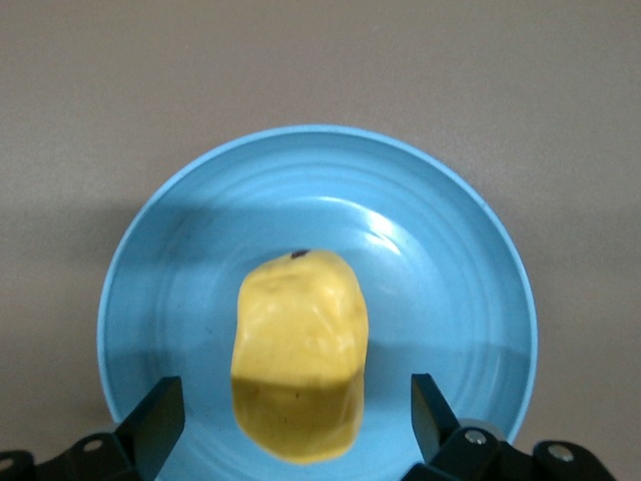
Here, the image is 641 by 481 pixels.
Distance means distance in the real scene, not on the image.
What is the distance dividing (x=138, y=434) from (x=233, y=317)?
0.258 feet

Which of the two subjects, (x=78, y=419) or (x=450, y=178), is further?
(x=78, y=419)

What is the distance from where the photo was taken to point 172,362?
0.19 m

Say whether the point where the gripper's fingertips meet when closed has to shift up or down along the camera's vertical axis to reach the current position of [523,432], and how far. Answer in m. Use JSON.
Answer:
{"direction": "down", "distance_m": 0.038}

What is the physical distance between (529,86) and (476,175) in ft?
0.16

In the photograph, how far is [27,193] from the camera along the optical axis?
7.63 inches

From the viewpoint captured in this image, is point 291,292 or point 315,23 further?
point 315,23

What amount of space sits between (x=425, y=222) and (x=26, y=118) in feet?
0.66

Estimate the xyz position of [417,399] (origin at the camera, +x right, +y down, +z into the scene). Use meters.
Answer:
(0.034, 0.057, 0.139)

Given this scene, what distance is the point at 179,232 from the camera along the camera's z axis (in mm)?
181

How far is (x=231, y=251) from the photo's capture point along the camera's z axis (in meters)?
0.19

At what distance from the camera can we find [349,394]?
0.492ft

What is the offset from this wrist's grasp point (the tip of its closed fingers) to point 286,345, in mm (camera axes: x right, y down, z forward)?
(-3, -21, -18)

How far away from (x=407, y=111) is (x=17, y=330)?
8.96 inches

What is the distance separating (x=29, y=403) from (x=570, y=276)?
287mm

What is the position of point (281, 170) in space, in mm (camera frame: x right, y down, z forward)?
(-19, -33, 177)

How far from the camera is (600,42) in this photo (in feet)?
0.60

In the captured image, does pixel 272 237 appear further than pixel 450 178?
Yes

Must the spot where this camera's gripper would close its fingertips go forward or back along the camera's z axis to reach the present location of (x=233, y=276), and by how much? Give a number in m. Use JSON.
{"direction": "forward", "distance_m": 0.024}

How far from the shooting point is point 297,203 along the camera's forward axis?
0.602 feet

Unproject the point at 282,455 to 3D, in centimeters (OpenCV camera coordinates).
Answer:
(-1.6, 8.6, 15.6)

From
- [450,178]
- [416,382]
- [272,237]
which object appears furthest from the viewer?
[272,237]

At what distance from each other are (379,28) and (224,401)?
19.6 centimetres

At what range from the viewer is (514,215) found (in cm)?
19.0

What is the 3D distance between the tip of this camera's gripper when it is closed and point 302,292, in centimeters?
4.4

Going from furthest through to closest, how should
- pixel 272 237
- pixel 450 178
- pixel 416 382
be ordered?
pixel 272 237
pixel 450 178
pixel 416 382

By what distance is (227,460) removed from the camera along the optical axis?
0.628 ft
